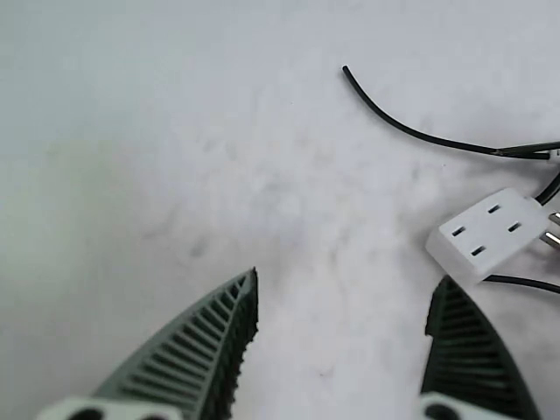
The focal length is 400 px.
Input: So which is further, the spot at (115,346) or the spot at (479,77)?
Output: The spot at (479,77)
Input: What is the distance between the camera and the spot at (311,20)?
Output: 22 cm
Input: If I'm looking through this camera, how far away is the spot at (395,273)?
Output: 18 cm
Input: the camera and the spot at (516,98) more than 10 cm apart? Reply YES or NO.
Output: YES
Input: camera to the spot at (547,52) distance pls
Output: 20 cm
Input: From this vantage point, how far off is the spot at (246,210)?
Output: 19 cm
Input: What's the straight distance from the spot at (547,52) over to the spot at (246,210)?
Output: 17 cm
